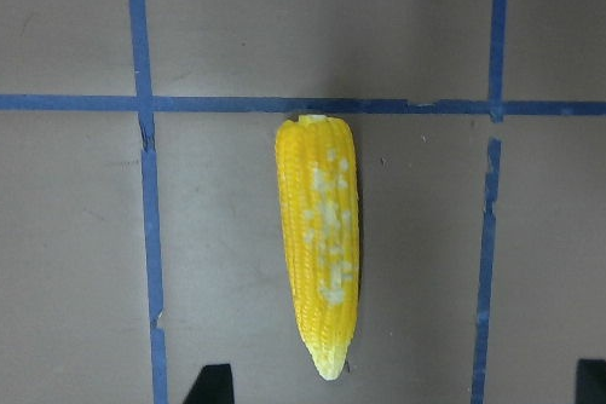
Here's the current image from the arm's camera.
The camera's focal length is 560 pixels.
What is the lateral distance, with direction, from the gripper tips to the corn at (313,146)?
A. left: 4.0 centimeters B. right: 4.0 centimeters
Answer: A
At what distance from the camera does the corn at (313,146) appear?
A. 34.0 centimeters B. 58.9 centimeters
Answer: A
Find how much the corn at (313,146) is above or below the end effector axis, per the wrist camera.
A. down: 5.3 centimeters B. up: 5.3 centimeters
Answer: B
